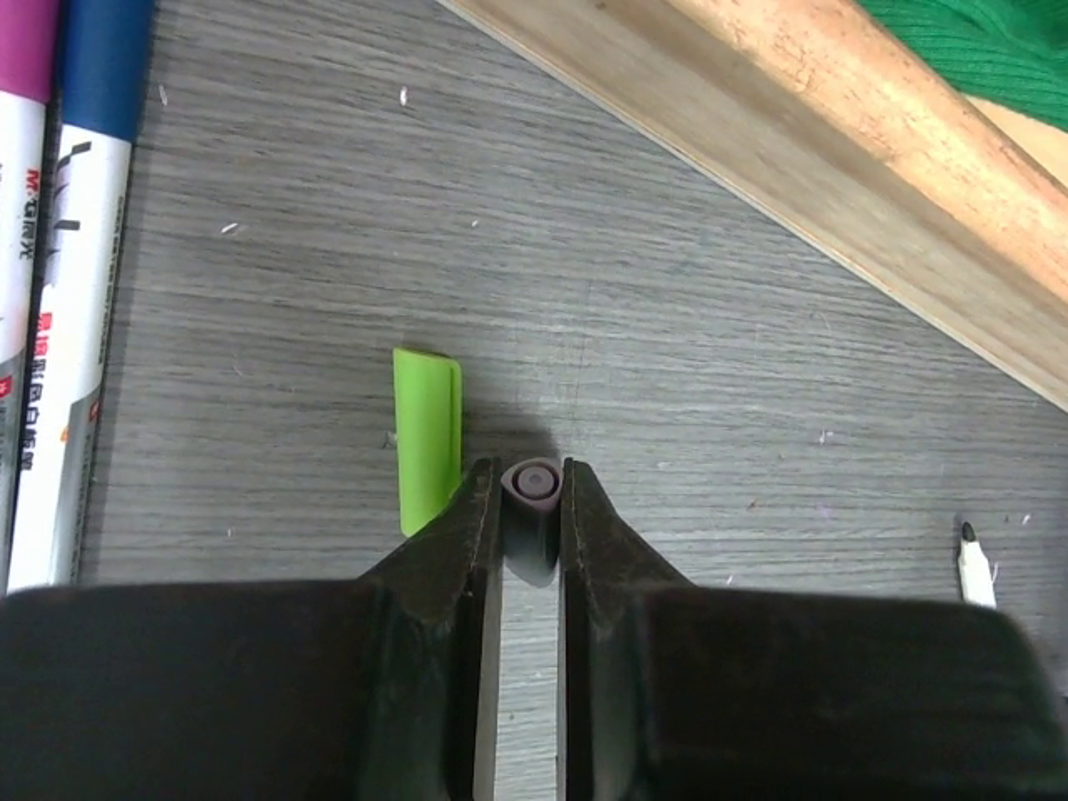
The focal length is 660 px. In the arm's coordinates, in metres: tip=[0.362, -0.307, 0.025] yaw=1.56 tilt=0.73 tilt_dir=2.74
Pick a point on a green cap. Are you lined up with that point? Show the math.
Green cap: at (428, 384)
Where the gripper would land if lowered vertically: (516, 468)
Offset right in the picture: about -0.022 m
Offset up in the picture: about 0.023 m
Picture right, in the arm's axes = (cos(yaw), sin(yaw)) = (cos(1.56), sin(1.56)) = (0.011, 1.000)
Picture up, in the arm's axes = (-sin(yaw), cos(yaw)) = (-1.000, 0.011)
Move = offset right * picture right + offset up * picture up = -0.022 * (0.011, 1.000) + 0.023 * (-1.000, 0.011) = (-0.023, -0.022) m
Target = tip + move = (0.362, -0.307) + (-0.023, -0.022) = (0.339, -0.329) m
Distance to move = sqrt((-0.023)^2 + (-0.022)^2) = 0.032 m
Lined up (within 0.02 m)? 0.032 >= 0.02, so no
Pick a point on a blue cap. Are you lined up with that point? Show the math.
Blue cap: at (109, 32)
Where the gripper would land if lowered vertically: (516, 468)
Offset right in the picture: about -0.073 m
Offset up in the picture: about 0.083 m
Picture right, in the arm's axes = (cos(yaw), sin(yaw)) = (cos(1.56), sin(1.56)) = (0.011, 1.000)
Picture up, in the arm's axes = (-sin(yaw), cos(yaw)) = (-1.000, 0.011)
Move = offset right * picture right + offset up * picture up = -0.073 * (0.011, 1.000) + 0.083 * (-1.000, 0.011) = (-0.084, -0.072) m
Target = tip + move = (0.362, -0.307) + (-0.084, -0.072) = (0.278, -0.379) m
Distance to move = sqrt((-0.084)^2 + (-0.072)^2) = 0.111 m
Lined up (within 0.02 m)? 0.111 >= 0.02, so no
